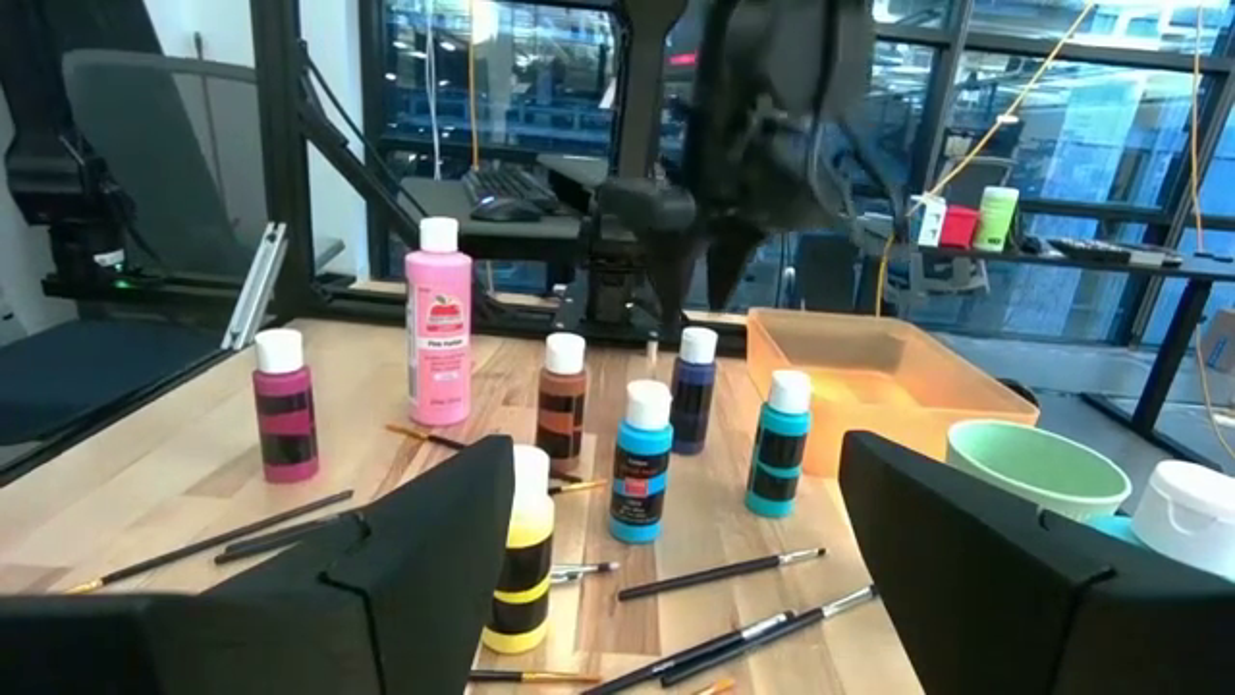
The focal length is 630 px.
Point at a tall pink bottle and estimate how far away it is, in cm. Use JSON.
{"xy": [435, 267], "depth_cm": 46.6}
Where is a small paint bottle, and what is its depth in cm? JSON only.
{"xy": [645, 433], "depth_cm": 36.3}
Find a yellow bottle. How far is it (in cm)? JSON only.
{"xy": [516, 626], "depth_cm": 29.7}
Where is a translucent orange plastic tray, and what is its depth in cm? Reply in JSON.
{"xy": [898, 387], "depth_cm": 68.6}
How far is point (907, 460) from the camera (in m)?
0.090
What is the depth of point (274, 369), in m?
0.391
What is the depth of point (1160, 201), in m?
3.512
